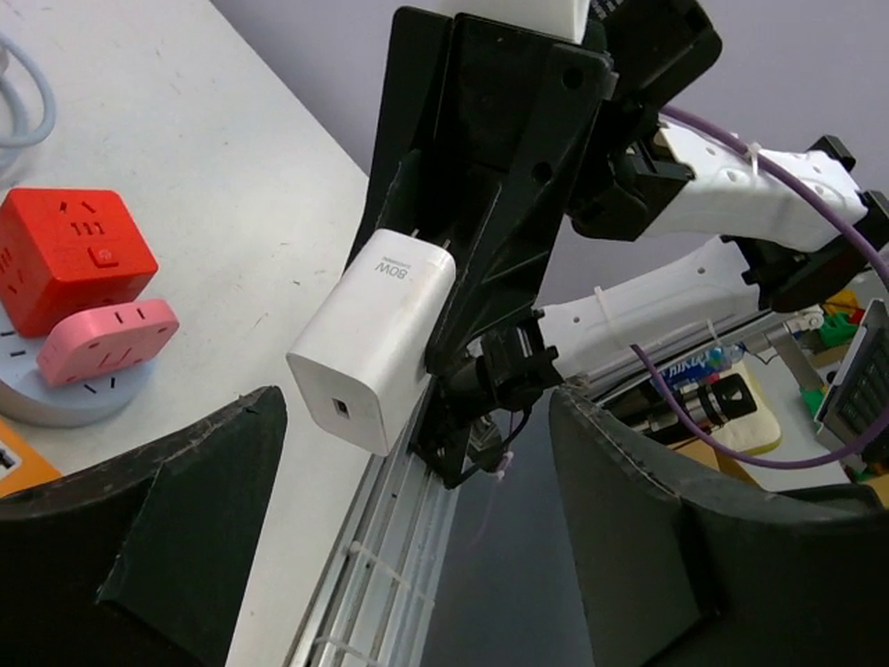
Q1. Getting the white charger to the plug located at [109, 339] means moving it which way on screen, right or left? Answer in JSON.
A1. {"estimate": "left"}

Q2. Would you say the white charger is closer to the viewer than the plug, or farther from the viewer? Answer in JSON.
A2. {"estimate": "closer"}

